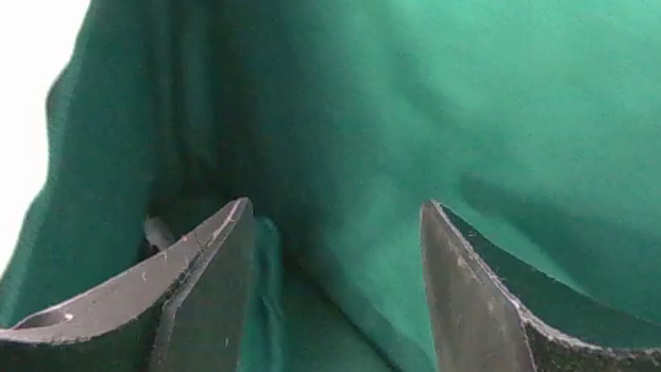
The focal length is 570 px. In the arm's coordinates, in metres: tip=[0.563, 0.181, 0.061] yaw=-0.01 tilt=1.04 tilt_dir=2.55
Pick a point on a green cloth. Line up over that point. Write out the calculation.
Green cloth: at (501, 2)
Going straight down, the gripper lands at: (443, 174)
Error right in the picture ≈ 0.017 m
Error up in the picture ≈ 0.053 m
Picture right, in the arm's axes = (cos(yaw), sin(yaw)) = (cos(-0.01), sin(-0.01)) = (1.000, -0.010)
Picture up, in the arm's axes = (-sin(yaw), cos(yaw)) = (0.010, 1.000)
Move = error right × picture right + error up × picture up = 0.017 × (1.000, -0.010) + 0.053 × (0.010, 1.000) = (0.018, 0.053) m
Target = tip + move = (0.563, 0.181) + (0.018, 0.053) = (0.581, 0.234) m
Length of the move = √(0.018² + 0.053²) = 0.056 m
Lined up before moving (within 0.02 m)? 0.056 ≥ 0.02, so no
